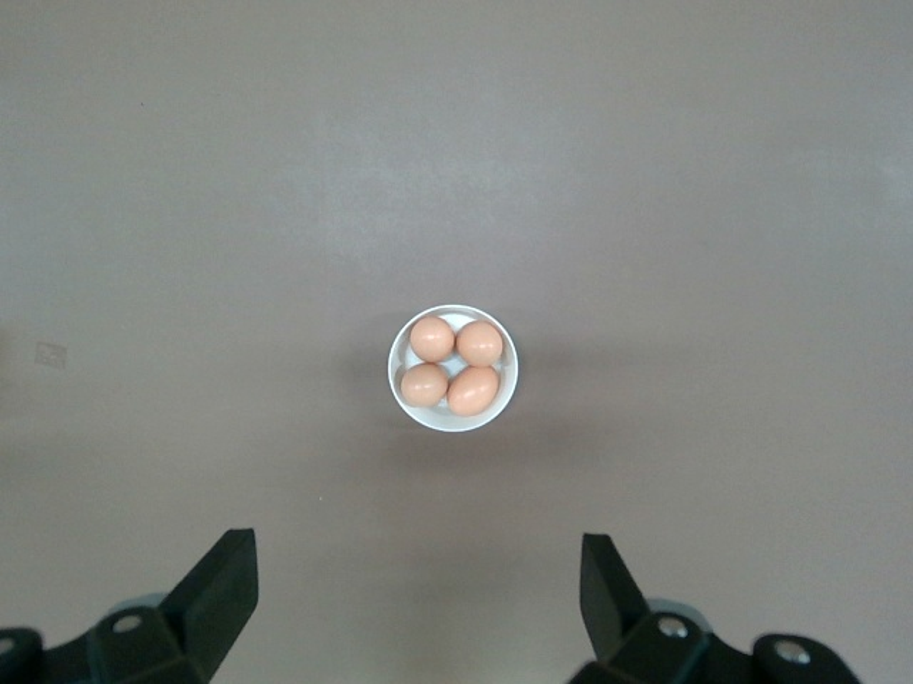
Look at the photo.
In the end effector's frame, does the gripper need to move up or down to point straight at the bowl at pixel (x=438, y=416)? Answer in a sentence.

To aim directly at the bowl at pixel (x=438, y=416), the end effector must shift, in its own frame, down.

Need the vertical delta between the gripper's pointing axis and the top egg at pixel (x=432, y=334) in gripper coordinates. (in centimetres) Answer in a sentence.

Looking through the wrist camera, the vertical separation between the gripper's forward line and the top egg at pixel (x=432, y=334) is 2.9 centimetres up.

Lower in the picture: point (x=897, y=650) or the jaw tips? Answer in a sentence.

In the picture, point (x=897, y=650) appears lower than the jaw tips.

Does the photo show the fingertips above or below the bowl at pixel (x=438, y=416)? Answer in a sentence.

In the photo, the fingertips are below the bowl at pixel (x=438, y=416).

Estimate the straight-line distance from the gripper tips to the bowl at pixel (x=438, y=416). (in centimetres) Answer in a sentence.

The bowl at pixel (x=438, y=416) sits 36.4 centimetres from the gripper's fingertips.

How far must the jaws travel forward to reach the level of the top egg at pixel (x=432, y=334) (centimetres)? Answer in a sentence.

Along the tool axis, the top egg at pixel (x=432, y=334) sits beyond the tool tip by 34.3 centimetres.

